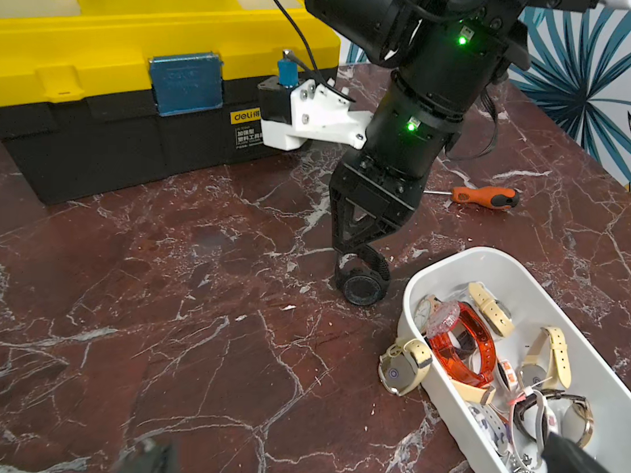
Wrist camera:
How wide should I open the fingers to get around the cream-strapped watch near (550, 346)? -> 0.045 meters.
The cream-strapped watch near (550, 346) and the storage box near (107, 53): distance? -> 0.489 meters.
